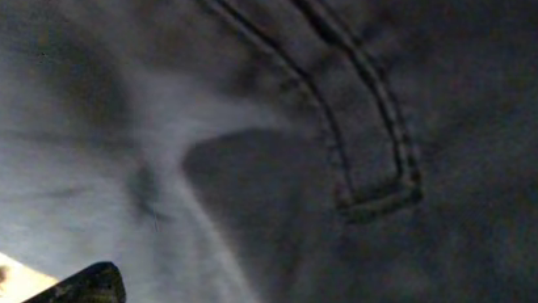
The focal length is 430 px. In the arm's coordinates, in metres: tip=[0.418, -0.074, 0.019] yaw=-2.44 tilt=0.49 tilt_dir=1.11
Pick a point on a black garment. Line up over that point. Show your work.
Black garment: at (361, 108)
Going straight down, the gripper lands at: (376, 186)
Error right in the picture ≈ -0.008 m
Error up in the picture ≈ 0.022 m
Picture right, in the arm's axes = (cos(yaw), sin(yaw)) = (cos(-2.44), sin(-2.44)) = (-0.764, -0.645)
Picture up, in the arm's axes = (-sin(yaw), cos(yaw)) = (0.645, -0.764)
Move = error right · picture right + error up · picture up = -0.008 · (-0.764, -0.645) + 0.022 · (0.645, -0.764) = (0.020, -0.012) m
Target = tip + move = (0.418, -0.074) + (0.020, -0.012) = (0.438, -0.086) m
Distance to move = √(0.020² + (-0.012)²) = 0.023 m
Lined up already (within 0.02 m)? 0.023 ≥ 0.02, so no
